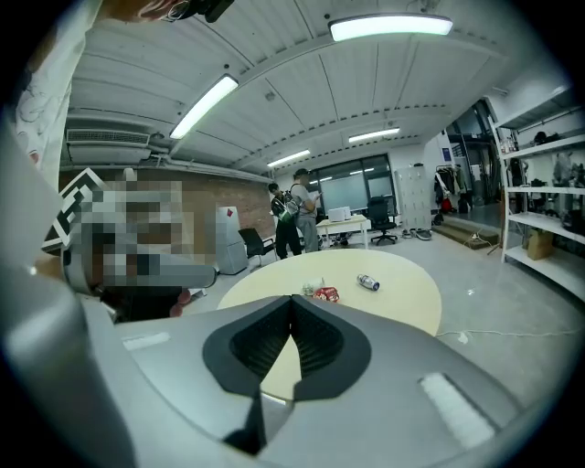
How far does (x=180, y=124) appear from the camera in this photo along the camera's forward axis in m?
1.26

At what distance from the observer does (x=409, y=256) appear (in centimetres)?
198.6

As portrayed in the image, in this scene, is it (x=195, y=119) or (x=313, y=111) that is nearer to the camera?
(x=195, y=119)

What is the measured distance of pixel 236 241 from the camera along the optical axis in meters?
3.02

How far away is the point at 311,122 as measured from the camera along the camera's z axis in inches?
94.99

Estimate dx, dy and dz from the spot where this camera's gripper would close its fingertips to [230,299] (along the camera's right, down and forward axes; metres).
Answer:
(-0.300, 0.288, 0.502)

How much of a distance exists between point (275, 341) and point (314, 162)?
5307 millimetres

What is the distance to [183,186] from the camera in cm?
253.3

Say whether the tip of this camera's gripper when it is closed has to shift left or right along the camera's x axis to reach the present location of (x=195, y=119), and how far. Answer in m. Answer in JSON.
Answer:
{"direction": "left", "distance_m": 1.285}

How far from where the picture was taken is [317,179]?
5117mm

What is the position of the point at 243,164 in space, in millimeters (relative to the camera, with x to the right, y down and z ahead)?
(-1402, -1836, 3588)

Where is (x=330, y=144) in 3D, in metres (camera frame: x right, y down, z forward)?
(1.109, -2.551, 3.709)

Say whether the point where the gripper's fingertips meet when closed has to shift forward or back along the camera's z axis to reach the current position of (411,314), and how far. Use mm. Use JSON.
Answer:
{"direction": "forward", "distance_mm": 193}

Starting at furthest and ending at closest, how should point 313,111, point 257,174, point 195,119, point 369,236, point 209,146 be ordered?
point 257,174 > point 369,236 > point 209,146 > point 313,111 > point 195,119

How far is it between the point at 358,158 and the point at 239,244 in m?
4.74

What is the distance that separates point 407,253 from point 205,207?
441.1 cm

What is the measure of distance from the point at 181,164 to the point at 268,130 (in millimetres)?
1898

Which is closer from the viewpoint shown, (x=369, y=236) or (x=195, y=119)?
(x=195, y=119)

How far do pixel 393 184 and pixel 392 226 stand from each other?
2269 mm

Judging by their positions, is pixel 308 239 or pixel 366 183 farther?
pixel 366 183

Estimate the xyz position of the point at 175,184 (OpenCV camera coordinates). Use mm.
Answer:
(-2526, -981, 2360)

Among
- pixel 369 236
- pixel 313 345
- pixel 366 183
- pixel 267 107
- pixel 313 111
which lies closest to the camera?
pixel 313 345

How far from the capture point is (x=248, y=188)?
449.1cm

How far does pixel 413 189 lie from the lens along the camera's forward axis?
3.23 m

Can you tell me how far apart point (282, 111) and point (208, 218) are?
8.756 ft

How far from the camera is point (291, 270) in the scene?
0.85 metres

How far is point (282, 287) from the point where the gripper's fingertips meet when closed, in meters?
0.60
